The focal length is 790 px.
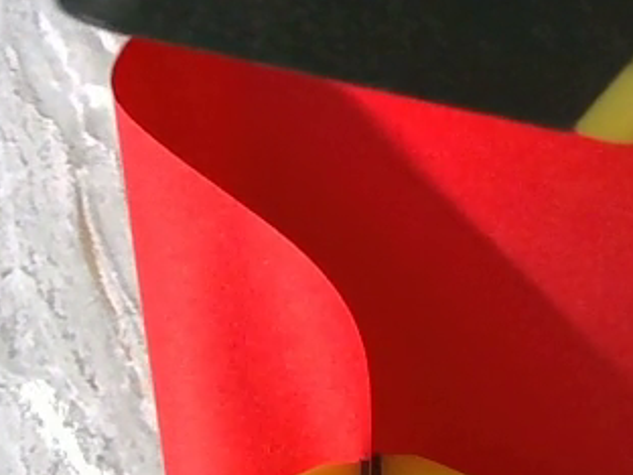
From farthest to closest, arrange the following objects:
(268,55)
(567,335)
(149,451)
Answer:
(149,451) → (567,335) → (268,55)

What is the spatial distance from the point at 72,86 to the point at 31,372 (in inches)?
2.17

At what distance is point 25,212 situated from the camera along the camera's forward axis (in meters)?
0.158

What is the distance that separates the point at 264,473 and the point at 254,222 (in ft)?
0.117

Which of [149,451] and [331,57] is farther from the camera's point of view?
[149,451]

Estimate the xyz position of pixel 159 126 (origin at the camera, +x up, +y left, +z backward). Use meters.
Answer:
(0.018, 0.025, -0.127)

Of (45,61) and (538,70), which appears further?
(45,61)

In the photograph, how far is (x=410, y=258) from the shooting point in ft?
0.351

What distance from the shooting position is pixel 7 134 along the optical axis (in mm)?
162

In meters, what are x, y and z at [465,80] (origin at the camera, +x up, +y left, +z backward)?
(0.010, -0.009, -0.047)

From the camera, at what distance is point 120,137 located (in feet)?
0.445

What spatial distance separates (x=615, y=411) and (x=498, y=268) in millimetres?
22

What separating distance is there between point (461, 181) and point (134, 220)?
60mm

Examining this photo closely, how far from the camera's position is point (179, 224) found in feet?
0.413

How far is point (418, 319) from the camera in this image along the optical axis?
0.348 feet

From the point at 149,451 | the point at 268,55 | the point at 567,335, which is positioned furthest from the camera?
the point at 149,451

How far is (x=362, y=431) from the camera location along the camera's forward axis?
4.16 inches

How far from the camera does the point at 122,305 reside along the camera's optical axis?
0.464 feet

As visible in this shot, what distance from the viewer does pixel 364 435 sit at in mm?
106

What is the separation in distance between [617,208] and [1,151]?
0.123 metres

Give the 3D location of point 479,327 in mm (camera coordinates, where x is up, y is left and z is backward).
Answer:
(-12, -21, -101)

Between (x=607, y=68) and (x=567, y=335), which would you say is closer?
(x=607, y=68)
